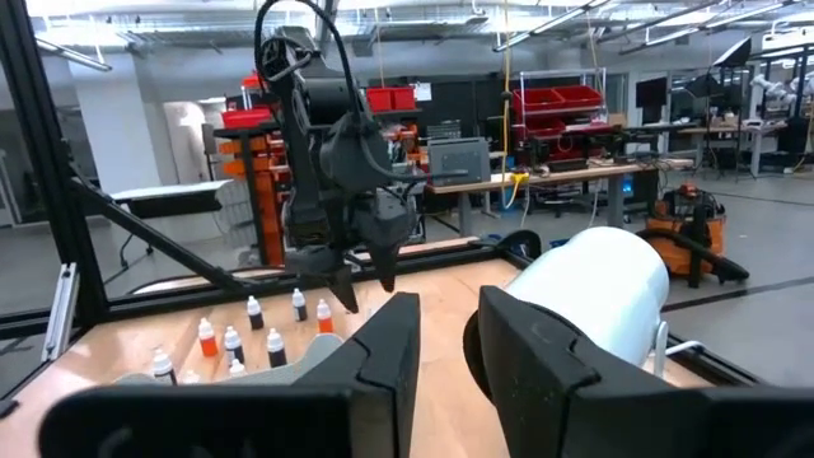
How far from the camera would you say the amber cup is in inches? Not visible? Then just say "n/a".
n/a
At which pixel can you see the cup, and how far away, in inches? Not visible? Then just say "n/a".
(598, 286), 10.1 inches
